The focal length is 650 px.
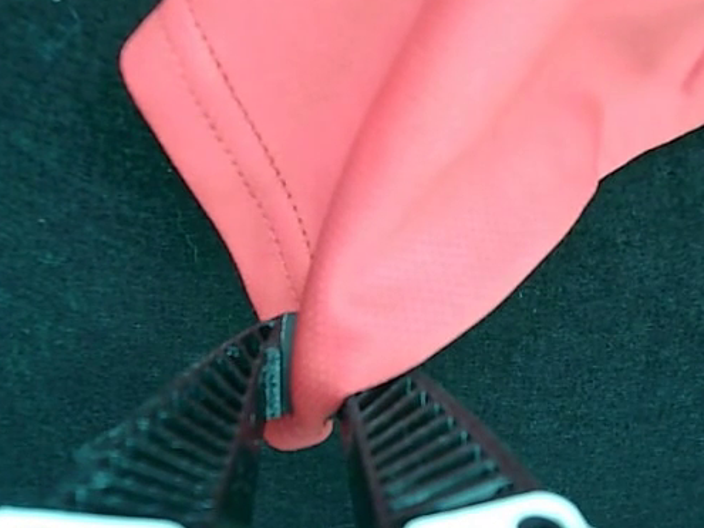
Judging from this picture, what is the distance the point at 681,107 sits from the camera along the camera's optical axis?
13.7 cm

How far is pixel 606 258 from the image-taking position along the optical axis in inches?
6.08

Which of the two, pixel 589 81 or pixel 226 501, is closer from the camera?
pixel 226 501

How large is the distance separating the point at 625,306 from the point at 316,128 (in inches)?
3.46

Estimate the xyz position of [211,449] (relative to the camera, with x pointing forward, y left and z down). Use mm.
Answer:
(91, 19, 25)

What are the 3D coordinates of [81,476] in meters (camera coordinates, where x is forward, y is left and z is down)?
(0.084, 0.034, 0.027)

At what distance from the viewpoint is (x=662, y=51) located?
13.2cm

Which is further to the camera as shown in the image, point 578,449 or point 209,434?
point 578,449

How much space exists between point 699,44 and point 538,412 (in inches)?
3.80

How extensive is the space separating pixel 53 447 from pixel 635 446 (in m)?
0.158

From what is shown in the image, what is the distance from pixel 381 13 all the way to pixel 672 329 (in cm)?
10.5

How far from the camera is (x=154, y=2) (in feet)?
0.430

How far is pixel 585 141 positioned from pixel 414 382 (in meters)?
0.065

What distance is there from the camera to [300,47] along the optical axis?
12.9cm

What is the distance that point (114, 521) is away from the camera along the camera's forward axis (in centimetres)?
7.6

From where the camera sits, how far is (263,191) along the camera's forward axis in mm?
134

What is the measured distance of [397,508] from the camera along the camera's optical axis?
85mm

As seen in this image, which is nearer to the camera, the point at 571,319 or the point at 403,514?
the point at 403,514

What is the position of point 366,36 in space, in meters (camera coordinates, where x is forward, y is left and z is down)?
(0.127, -0.003, -0.045)

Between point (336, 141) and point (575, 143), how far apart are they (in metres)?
0.050

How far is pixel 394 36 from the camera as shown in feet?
0.415
